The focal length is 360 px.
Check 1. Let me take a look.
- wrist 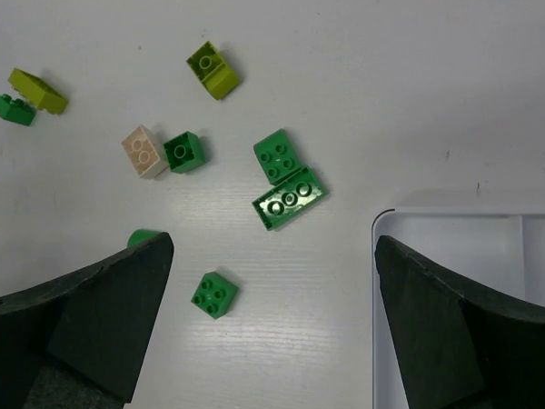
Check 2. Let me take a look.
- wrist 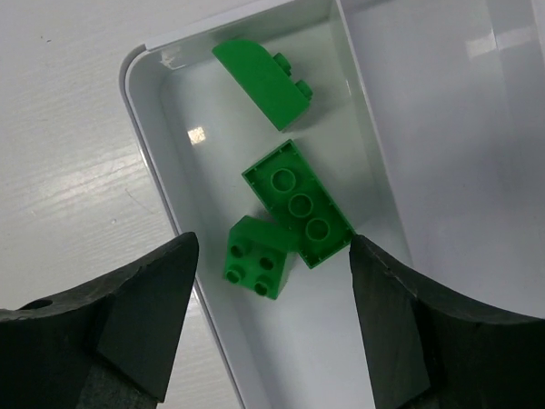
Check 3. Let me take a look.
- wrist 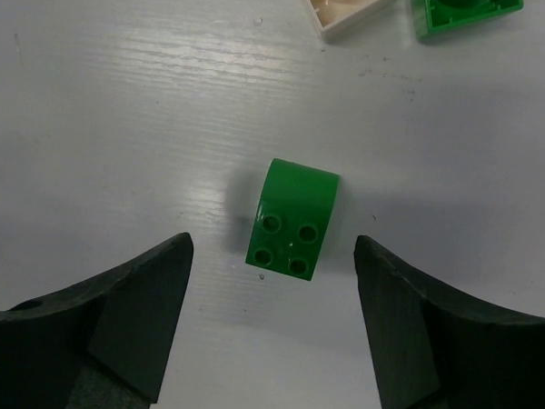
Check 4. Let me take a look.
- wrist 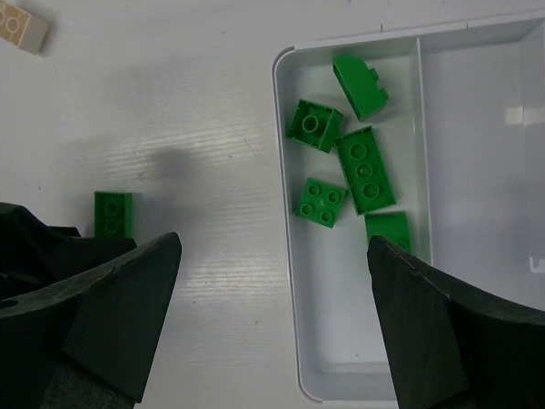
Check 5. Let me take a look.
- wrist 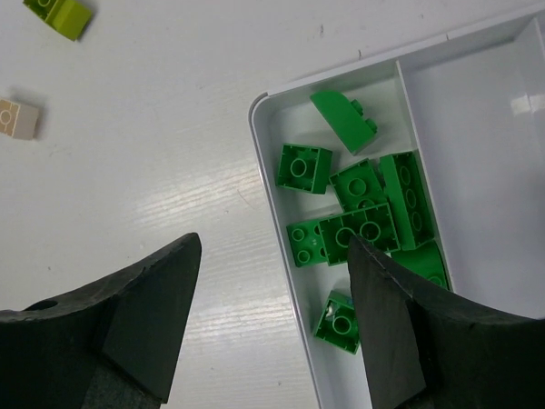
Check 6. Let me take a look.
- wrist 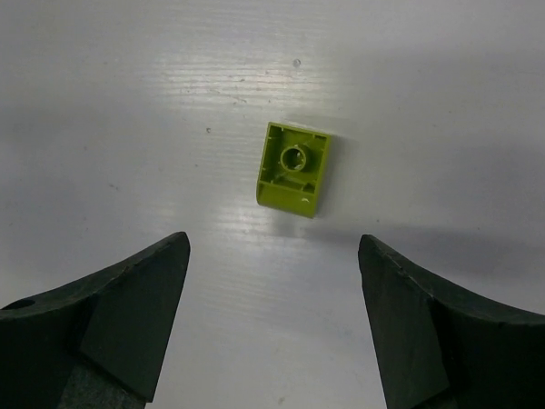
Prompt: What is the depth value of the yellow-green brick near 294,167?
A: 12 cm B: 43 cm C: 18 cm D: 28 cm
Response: C

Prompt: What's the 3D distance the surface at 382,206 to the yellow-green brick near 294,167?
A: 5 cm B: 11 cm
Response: A

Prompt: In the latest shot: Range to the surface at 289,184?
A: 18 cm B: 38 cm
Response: A

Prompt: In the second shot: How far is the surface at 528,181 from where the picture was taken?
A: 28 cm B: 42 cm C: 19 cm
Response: C

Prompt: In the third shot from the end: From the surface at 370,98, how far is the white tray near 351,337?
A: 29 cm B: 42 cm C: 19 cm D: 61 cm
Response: C

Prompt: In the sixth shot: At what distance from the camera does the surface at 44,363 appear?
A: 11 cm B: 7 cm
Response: B

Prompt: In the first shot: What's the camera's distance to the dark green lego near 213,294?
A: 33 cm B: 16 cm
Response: A

